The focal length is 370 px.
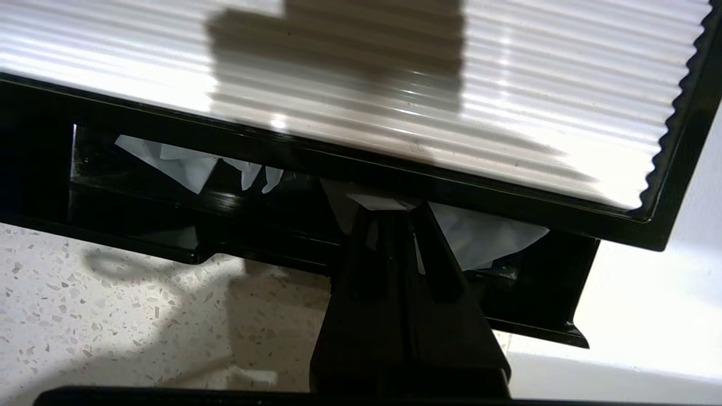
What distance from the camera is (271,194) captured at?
15.2 cm

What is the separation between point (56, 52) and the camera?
0.098 m

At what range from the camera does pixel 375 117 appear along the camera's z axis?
10.0 cm

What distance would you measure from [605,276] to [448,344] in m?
0.296

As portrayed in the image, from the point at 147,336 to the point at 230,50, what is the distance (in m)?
0.157

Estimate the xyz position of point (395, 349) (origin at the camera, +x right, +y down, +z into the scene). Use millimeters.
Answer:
(7, 28, 72)

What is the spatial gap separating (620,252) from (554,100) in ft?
0.875

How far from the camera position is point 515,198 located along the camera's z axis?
101 mm

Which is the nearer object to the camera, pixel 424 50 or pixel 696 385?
pixel 424 50

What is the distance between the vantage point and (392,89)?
99 millimetres

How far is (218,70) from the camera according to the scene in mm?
98

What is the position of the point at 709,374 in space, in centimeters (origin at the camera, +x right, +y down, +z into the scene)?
(29.6, 14.1, 30.6)

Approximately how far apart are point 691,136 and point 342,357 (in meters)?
0.108

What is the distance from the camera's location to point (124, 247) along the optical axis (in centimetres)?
12.3

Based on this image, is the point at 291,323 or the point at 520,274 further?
the point at 291,323

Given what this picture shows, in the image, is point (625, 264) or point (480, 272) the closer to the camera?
point (480, 272)

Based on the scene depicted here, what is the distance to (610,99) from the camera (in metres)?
0.099
